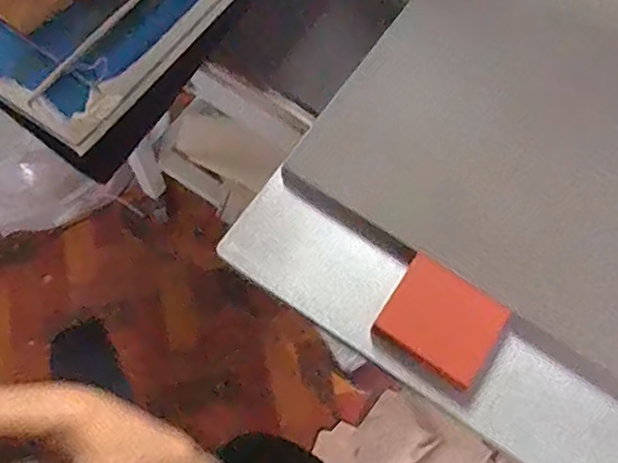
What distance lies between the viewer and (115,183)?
141.1 cm

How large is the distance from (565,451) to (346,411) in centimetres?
93.9

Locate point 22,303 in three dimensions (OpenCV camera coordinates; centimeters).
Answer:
(-74.3, 18.7, 145.3)

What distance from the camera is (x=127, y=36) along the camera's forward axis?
0.521 m

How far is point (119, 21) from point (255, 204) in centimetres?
21.3

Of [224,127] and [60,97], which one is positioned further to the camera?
[224,127]

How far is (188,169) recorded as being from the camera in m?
1.388

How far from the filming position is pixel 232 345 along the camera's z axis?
146.5 cm

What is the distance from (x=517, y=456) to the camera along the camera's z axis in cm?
47.2

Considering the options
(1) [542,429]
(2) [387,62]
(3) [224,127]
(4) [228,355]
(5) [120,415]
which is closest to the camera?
(5) [120,415]

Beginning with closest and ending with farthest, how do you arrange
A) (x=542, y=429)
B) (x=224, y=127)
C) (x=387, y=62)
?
(x=542, y=429) → (x=387, y=62) → (x=224, y=127)

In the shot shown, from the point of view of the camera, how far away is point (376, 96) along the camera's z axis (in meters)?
0.603

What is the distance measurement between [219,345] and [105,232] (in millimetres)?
419

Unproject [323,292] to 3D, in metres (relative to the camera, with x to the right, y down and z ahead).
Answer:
(0.013, 0.055, 0.517)

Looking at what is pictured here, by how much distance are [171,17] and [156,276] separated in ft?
3.409

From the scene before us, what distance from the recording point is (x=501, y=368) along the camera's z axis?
1.626 ft

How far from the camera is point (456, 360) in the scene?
1.612 ft

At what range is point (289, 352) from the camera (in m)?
1.431

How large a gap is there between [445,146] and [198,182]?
90.1 centimetres

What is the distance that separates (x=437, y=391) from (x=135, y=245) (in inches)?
44.71

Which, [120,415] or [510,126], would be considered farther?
[510,126]

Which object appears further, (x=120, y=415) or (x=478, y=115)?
(x=478, y=115)

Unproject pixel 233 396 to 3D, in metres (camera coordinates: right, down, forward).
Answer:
(-0.190, 0.416, 1.427)
